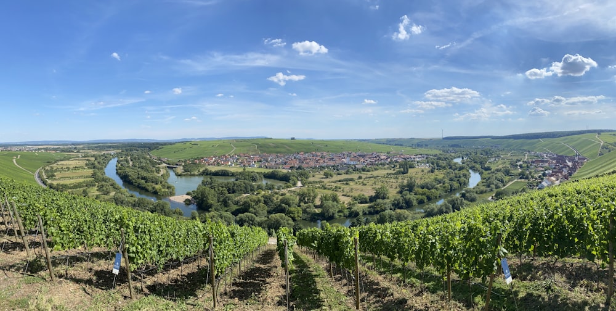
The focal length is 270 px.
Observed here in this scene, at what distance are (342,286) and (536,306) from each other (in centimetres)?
766

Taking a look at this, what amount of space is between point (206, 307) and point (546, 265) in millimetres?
14205

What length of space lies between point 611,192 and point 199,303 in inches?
928

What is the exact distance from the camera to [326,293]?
40.1ft

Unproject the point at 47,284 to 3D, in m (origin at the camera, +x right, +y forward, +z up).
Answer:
(-9.44, 9.70, -4.68)

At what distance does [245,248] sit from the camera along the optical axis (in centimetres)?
1769

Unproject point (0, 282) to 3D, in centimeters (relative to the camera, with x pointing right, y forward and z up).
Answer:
(-1090, 947, -449)

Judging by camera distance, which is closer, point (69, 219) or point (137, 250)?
point (137, 250)

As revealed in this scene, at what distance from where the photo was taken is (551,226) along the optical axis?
10.3m

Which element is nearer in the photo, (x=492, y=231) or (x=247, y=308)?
(x=492, y=231)

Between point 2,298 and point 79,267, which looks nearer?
point 2,298

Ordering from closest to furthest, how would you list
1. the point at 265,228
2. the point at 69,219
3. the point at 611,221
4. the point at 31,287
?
the point at 611,221
the point at 31,287
the point at 69,219
the point at 265,228

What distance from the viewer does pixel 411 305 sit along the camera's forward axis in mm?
9641

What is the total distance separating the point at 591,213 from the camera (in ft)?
28.7

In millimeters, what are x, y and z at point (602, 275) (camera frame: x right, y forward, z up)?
(10664, 9688, -4344)

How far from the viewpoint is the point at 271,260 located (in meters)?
23.5

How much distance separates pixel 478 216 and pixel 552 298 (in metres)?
3.11

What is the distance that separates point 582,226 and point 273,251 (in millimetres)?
26828

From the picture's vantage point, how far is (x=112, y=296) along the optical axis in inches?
386

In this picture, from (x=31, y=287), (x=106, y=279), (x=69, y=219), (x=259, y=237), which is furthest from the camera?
(x=259, y=237)

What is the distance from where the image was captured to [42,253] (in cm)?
1310

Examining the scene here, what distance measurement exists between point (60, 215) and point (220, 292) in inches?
408

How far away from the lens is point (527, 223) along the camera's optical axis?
437 inches
